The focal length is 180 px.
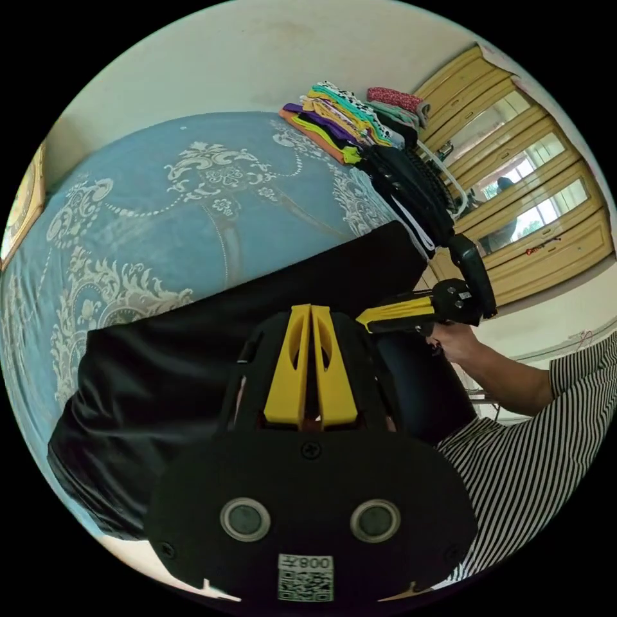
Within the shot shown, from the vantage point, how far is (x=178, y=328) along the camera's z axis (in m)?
0.315

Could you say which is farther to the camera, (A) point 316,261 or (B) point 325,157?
(B) point 325,157

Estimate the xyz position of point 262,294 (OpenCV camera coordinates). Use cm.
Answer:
(-11.4, -4.7, 42.0)

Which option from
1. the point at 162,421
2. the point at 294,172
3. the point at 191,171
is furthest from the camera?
the point at 294,172

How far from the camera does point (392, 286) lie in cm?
63.0

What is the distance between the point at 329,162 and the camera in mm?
706

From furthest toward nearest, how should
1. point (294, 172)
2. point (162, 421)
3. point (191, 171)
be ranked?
point (294, 172)
point (191, 171)
point (162, 421)

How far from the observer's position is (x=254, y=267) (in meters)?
0.440

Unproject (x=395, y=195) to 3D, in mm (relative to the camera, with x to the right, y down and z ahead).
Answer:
(383, -536, 660)

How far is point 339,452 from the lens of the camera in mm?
47

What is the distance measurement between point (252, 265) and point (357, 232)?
0.423m

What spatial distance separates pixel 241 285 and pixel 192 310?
0.428ft

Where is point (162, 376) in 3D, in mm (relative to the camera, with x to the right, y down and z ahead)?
(-293, 123, 275)

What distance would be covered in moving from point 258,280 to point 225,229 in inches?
7.05

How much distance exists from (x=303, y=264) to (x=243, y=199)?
0.931 feet

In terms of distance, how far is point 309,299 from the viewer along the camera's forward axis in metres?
0.471

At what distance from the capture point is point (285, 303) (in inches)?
17.27

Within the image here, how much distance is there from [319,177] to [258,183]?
11.47 inches

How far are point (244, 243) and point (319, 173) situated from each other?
513 mm

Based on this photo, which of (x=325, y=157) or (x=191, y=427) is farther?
(x=325, y=157)

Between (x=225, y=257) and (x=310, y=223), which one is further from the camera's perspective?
(x=310, y=223)

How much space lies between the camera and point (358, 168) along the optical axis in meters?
0.698

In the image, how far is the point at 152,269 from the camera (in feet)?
1.079
